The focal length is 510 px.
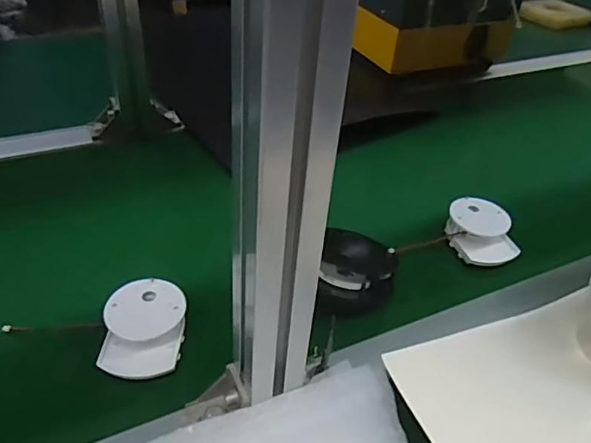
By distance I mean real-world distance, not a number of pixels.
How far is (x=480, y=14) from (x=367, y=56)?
0.605 feet

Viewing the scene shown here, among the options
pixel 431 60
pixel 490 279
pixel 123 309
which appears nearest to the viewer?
pixel 123 309

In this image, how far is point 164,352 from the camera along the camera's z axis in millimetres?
422

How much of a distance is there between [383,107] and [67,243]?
1.881 feet

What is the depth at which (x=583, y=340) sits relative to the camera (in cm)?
46.5

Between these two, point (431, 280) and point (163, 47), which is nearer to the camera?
point (431, 280)

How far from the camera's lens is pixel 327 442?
357mm

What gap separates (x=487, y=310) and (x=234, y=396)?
0.864 feet

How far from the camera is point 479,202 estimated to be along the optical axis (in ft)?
1.850

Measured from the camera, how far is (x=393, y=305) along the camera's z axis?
49.8 centimetres

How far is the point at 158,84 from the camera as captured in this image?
0.656m

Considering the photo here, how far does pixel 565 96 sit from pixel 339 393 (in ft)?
3.962

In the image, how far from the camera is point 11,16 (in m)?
1.691

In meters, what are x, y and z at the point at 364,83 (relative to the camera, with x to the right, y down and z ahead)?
(0.112, -0.224, 0.833)

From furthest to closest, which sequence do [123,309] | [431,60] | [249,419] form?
1. [431,60]
2. [123,309]
3. [249,419]

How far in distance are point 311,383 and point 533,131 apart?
3.884ft

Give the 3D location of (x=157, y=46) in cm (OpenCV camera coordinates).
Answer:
(-16.8, -21.4, 62.9)

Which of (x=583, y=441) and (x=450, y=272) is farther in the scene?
(x=450, y=272)

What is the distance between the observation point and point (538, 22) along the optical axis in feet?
3.840

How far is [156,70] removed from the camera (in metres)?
0.644

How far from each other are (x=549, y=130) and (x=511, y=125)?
10.0 centimetres

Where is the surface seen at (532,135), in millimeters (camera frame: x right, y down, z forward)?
(618, -225, 1331)

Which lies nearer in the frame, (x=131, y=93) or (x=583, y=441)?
(x=583, y=441)
